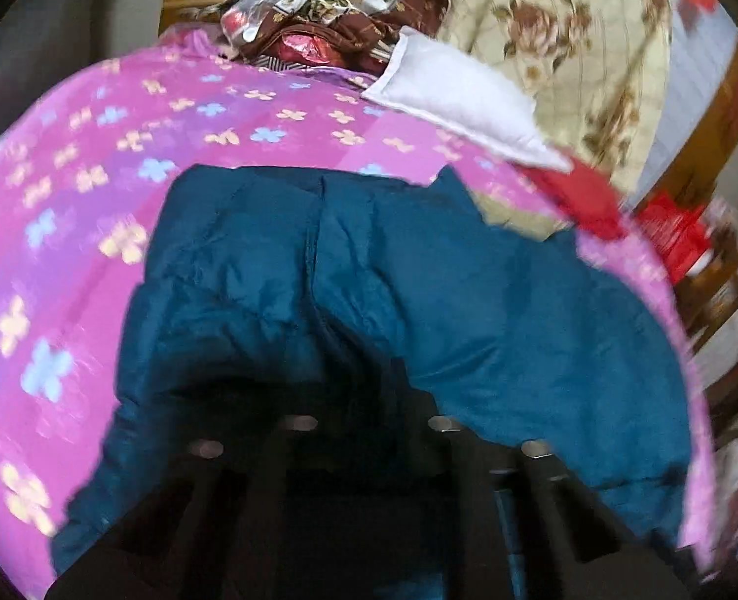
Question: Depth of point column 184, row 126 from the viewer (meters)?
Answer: 0.252 meters.

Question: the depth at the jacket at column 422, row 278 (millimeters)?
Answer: 144 millimeters.

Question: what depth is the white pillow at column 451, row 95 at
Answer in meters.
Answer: 0.472 meters.

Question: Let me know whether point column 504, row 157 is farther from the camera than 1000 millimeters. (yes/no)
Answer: No.

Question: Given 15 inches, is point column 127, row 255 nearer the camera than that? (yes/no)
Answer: Yes.

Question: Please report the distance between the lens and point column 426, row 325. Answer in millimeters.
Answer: 137 millimeters.

